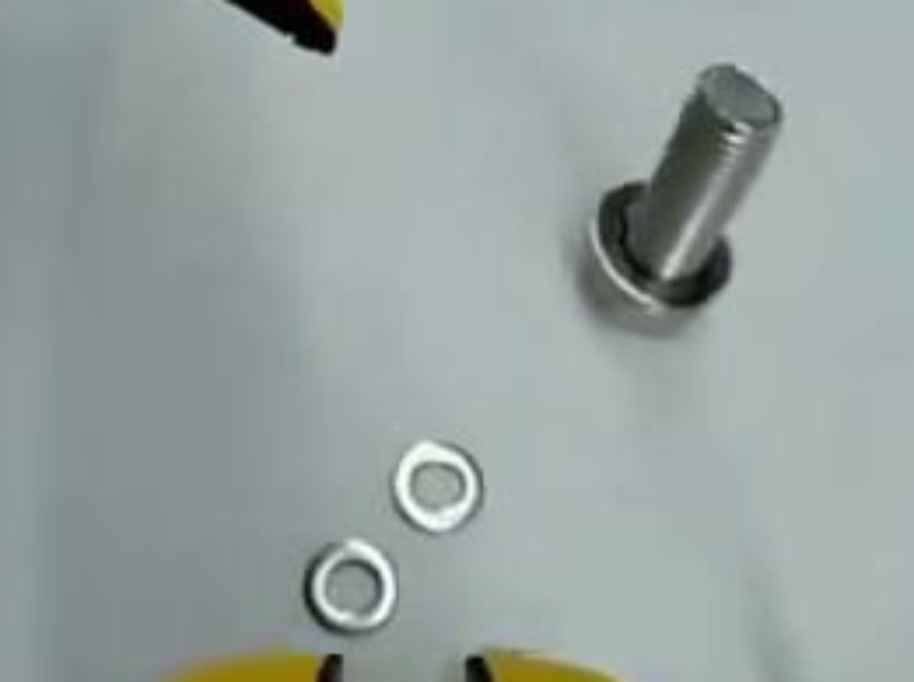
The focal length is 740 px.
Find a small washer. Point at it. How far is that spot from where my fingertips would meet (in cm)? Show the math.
Where the fingertips would meet: at (393, 670), depth ≈ 12.5 cm
Small washer: at (355, 554), depth ≈ 14.9 cm
Ahead = object depth - fingertip depth = 14.9 - 12.5 = 2.4 cm
Right of the fingertips ≈ -0.7 cm
Down from the fingertips ≈ -1.6 cm
Distance = sqrt(ahead^2 + right^2 + down^2) = sqrt(2.4^2 + (-0.7)^2 + (-1.6)^2) = 3.0 cm
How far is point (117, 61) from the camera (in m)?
0.220
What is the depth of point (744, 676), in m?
0.134
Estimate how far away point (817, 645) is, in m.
0.136
